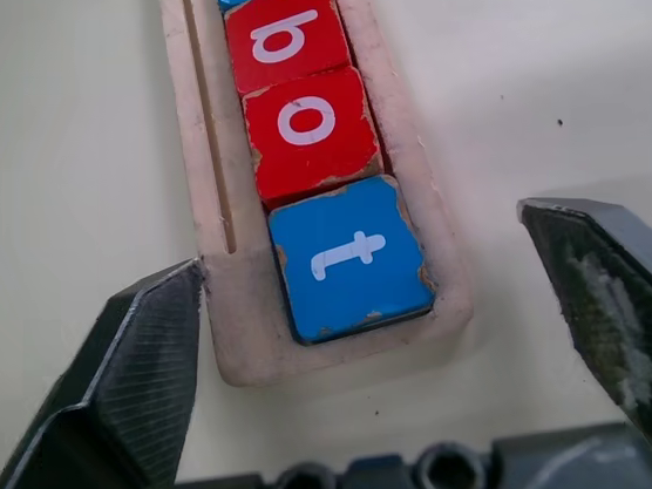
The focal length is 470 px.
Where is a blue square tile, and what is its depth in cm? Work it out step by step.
Position in the image: (348, 249)
Opposite edges: (329, 194), (369, 329)
Span in the image = sqrt((369 - 329)**2 + (329 - 194)**2) = 141 px
Real span ~ 3.1 cm
Depth = focal length * real span / span in the image = 470 * 3.1 / 141 = 10.3 cm
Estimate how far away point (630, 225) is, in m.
0.073
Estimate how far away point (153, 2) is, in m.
0.140
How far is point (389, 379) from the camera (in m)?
0.100
